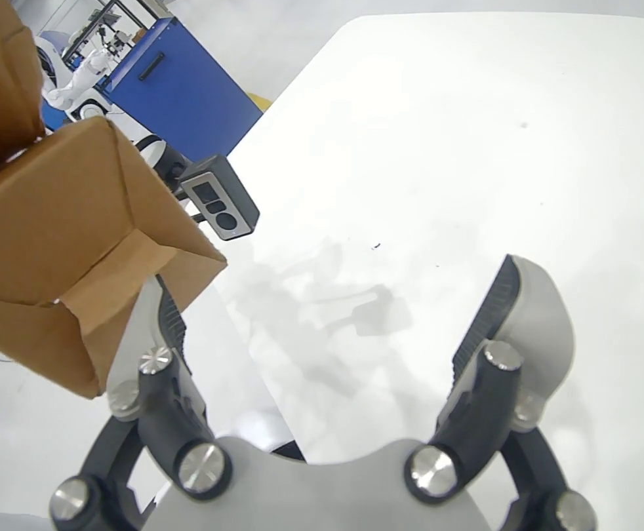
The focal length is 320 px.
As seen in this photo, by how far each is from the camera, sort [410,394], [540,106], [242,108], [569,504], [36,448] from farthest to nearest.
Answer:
[36,448]
[242,108]
[540,106]
[410,394]
[569,504]

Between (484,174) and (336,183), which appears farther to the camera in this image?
(336,183)

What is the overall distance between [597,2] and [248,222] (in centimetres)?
178.4

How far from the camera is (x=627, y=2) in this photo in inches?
42.33

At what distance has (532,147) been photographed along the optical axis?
0.328m

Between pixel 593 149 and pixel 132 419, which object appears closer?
pixel 132 419

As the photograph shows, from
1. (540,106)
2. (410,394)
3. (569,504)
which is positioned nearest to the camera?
(569,504)

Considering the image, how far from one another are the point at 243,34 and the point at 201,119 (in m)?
2.893

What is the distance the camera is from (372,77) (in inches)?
20.86

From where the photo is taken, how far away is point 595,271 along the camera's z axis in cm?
25.5

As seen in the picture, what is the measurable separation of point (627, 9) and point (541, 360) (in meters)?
1.780

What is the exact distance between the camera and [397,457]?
0.199 feet

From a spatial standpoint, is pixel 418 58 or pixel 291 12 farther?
pixel 291 12

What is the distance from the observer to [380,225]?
0.387 m

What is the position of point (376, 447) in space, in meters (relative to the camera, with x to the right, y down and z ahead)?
(0.050, 0.161, 0.284)

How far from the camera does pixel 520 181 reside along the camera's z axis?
0.319 metres

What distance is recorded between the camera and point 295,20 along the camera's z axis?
2.725 m

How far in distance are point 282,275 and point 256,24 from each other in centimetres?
397.2

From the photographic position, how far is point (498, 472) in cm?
23.3

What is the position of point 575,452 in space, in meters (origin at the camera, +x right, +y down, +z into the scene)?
(0.176, 0.129, 0.216)

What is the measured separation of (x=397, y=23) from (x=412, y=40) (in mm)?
87

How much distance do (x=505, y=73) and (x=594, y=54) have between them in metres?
0.092

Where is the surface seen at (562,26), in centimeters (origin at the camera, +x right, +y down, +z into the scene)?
(30.4, -30.1, 37.2)
